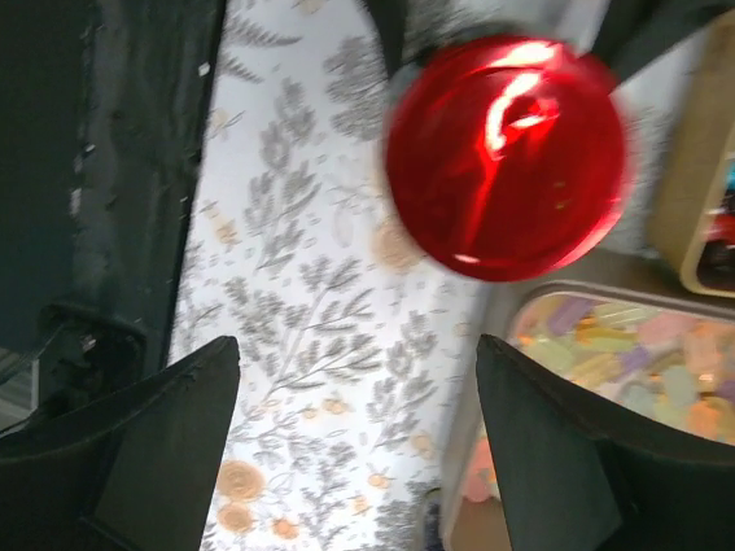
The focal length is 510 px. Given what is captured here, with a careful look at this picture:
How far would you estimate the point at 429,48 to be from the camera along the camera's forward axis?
0.784 feet

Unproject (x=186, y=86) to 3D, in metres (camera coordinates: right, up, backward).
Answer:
(-0.094, 0.098, -0.262)

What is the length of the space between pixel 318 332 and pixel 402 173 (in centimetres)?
19.2

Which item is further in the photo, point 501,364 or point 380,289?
point 380,289

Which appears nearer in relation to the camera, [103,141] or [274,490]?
[103,141]

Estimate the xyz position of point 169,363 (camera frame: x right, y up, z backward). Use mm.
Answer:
(-131, -58, -334)

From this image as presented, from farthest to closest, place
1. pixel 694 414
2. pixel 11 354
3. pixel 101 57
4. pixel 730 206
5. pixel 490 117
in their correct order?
1. pixel 11 354
2. pixel 694 414
3. pixel 101 57
4. pixel 730 206
5. pixel 490 117

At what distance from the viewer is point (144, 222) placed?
0.974ft

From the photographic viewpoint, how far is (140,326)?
1.075 feet

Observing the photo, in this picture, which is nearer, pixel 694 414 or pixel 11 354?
pixel 694 414

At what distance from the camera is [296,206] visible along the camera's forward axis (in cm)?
27.8

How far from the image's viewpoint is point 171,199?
0.289 meters

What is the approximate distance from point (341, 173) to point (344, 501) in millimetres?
237

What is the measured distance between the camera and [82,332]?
331 millimetres

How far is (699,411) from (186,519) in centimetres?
28.9

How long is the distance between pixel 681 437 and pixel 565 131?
7.5cm

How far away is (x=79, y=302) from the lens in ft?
1.063

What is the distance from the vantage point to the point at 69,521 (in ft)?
0.208

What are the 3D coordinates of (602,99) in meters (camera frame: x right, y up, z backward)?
(0.055, 0.041, -0.120)

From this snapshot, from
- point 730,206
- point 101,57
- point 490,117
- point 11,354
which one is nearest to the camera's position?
point 490,117

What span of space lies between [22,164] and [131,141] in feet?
0.229

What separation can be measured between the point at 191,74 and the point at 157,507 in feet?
0.750

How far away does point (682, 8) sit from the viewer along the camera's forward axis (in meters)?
0.139
